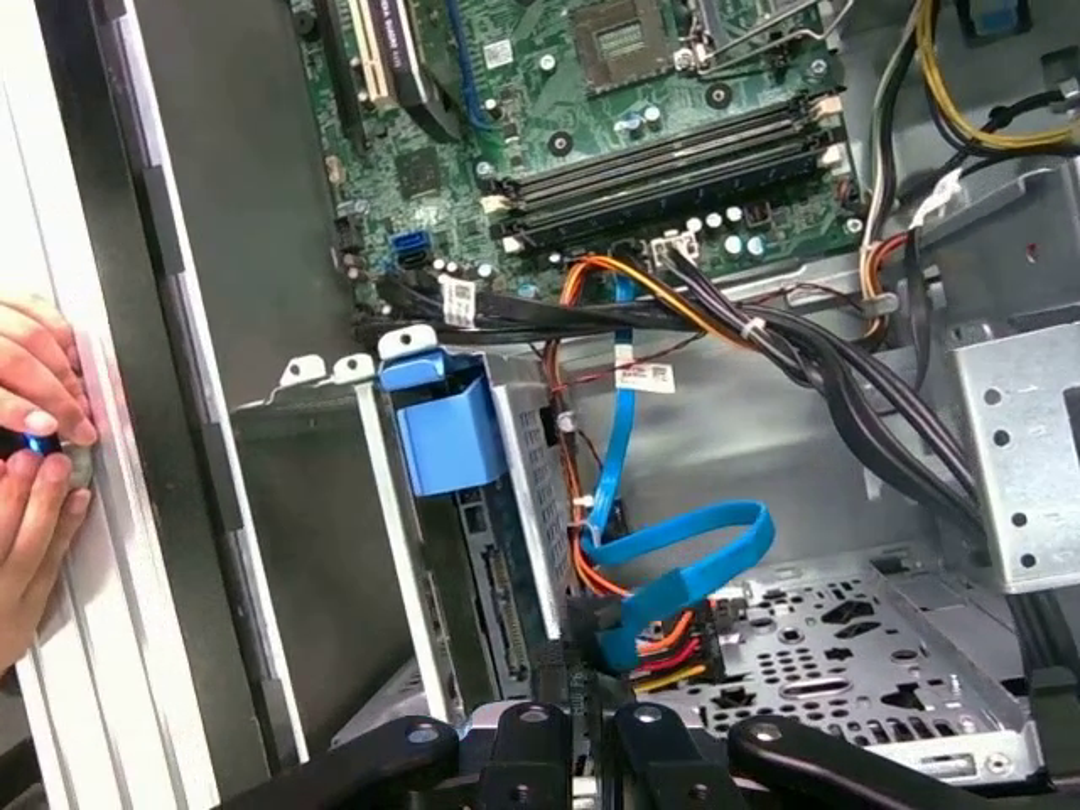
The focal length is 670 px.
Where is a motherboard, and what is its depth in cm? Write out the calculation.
Pixel: (508, 139)
Opposite edges: (325, 159), (841, 110)
Size in the image = sqrt((841 - 325)^2 + (159 - 110)^2) = 518 px
Physical size: about 24.3 cm
Depth = focal length * physical size / size in the image = 670 * 24.3 / 518 = 31.4 cm
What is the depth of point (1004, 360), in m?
0.16
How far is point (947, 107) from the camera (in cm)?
26.2
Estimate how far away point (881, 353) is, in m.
0.26
